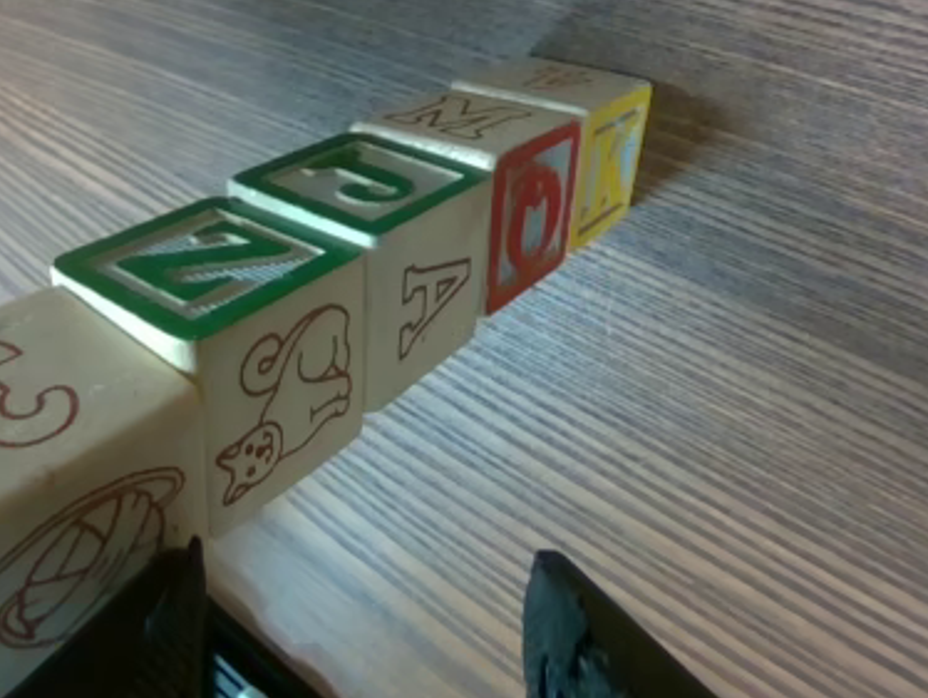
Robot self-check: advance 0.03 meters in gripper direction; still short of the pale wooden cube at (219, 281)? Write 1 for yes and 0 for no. 0
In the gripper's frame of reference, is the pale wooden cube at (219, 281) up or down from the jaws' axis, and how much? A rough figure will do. 3 centimeters up
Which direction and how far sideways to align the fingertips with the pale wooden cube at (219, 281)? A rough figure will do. 2 centimeters to the left
